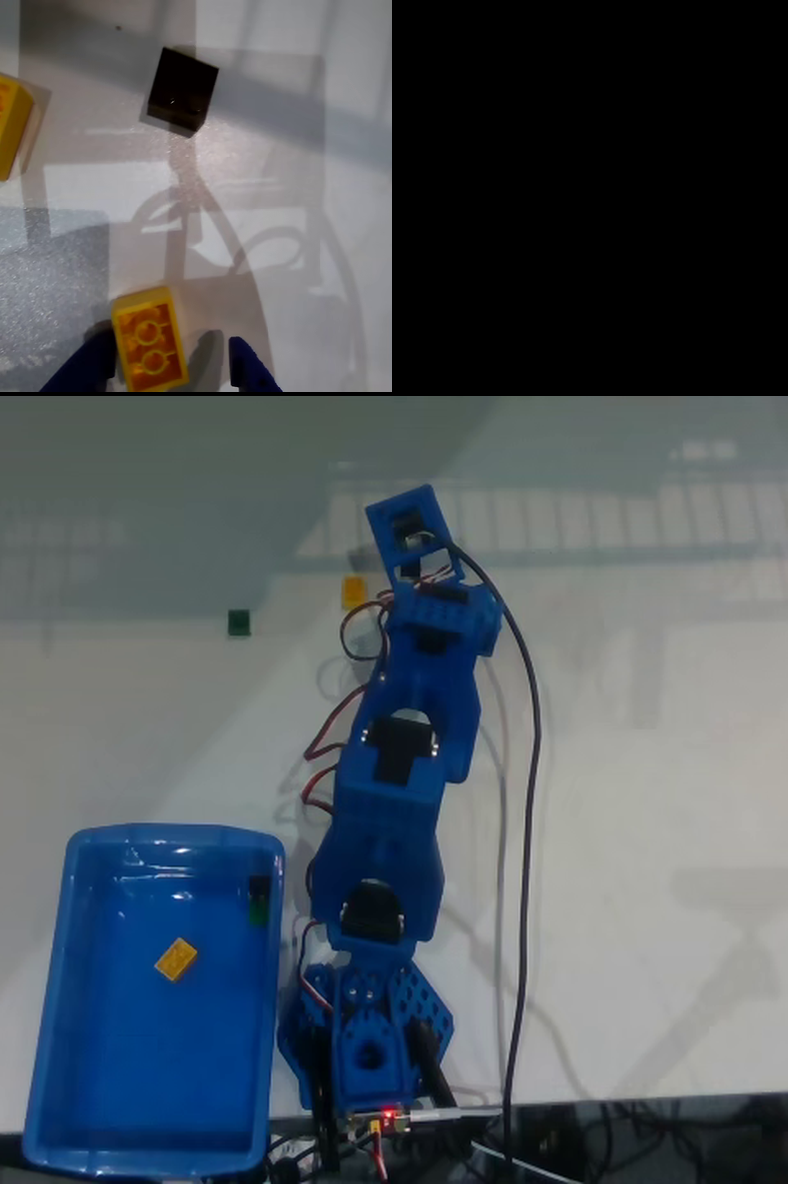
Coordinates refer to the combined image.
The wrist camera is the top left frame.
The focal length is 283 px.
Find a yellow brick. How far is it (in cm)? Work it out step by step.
Position in the image: (149, 339)
Opposite edges: (118, 348), (179, 335)
Size in pixels = sqrt((179 - 118)**2 + (348 - 335)**2) = 62 px
Actual size ~ 1.8 cm
Distance = focal length * actual size / size in pixels = 283 * 1.8 / 62 = 8.2 cm
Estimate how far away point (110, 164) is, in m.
0.094
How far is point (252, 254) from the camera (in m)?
0.105
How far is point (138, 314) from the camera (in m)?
0.087
